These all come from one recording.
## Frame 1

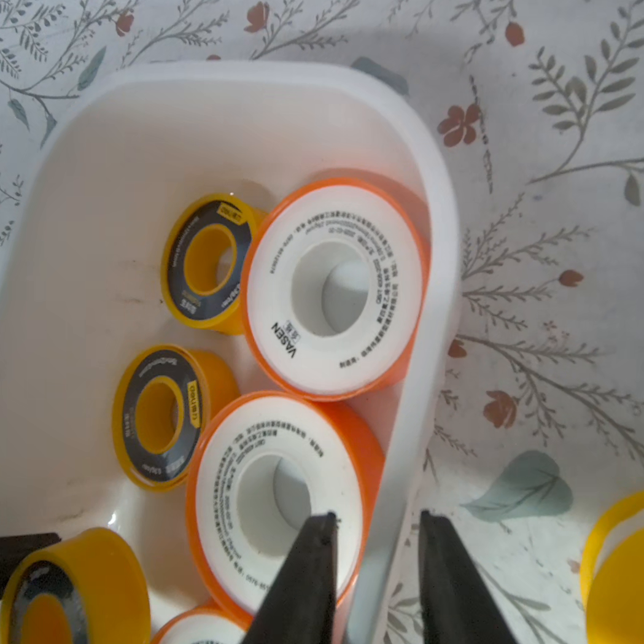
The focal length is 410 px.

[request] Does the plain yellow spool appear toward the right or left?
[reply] left
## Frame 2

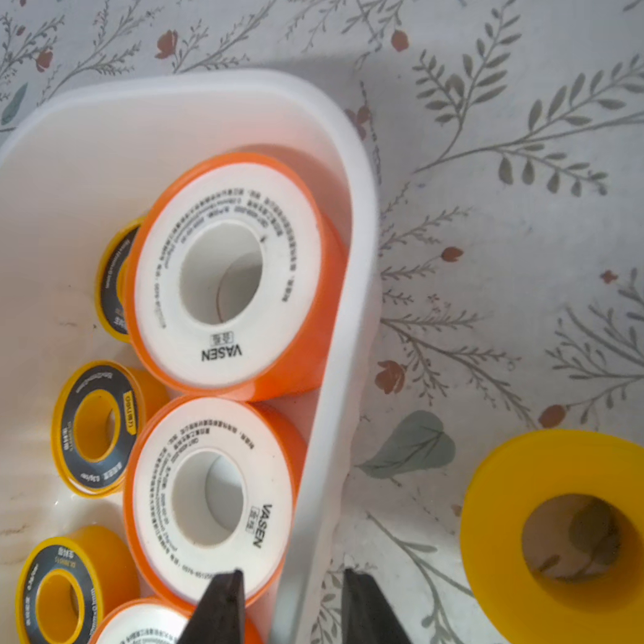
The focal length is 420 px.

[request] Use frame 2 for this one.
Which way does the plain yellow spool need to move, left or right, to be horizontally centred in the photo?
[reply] left
